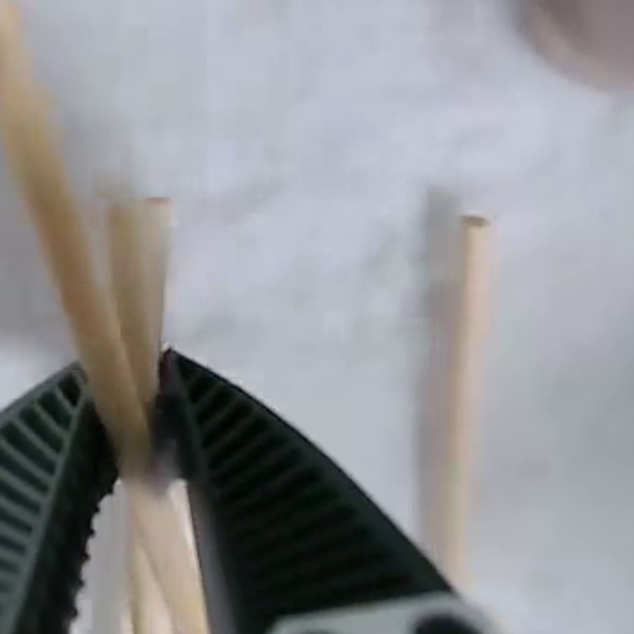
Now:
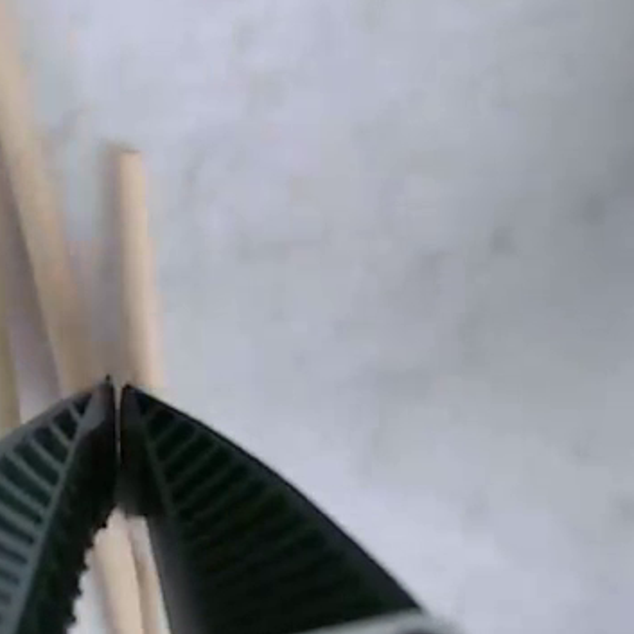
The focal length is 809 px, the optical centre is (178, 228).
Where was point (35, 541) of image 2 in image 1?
on the gripper
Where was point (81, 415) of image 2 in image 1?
on the gripper
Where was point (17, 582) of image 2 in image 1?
on the gripper
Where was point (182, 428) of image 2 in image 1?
on the gripper
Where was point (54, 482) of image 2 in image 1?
on the gripper
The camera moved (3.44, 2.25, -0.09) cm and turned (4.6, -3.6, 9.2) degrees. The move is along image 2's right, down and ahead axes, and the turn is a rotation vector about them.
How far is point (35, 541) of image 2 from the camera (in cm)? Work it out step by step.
In image 1: it moves with the camera, so can't triangulate
Depth ≈ 9.1 cm
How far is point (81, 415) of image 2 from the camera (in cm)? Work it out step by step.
In image 1: it moves with the camera, so can't triangulate
Depth ≈ 11.5 cm
